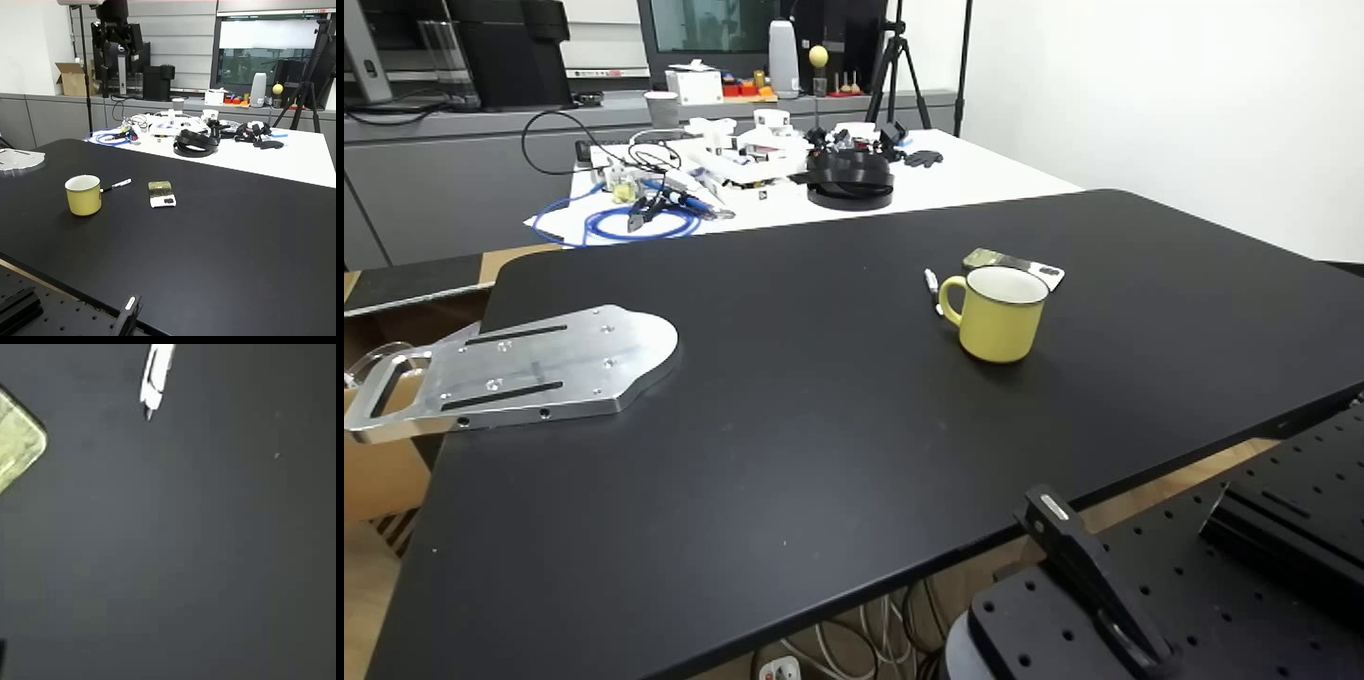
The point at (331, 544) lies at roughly 602 millimetres from the camera.
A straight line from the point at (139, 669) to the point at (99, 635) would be 49 millimetres long.
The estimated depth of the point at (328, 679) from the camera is 663 millimetres.
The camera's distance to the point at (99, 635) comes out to 601 millimetres.
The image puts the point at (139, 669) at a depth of 623 millimetres.
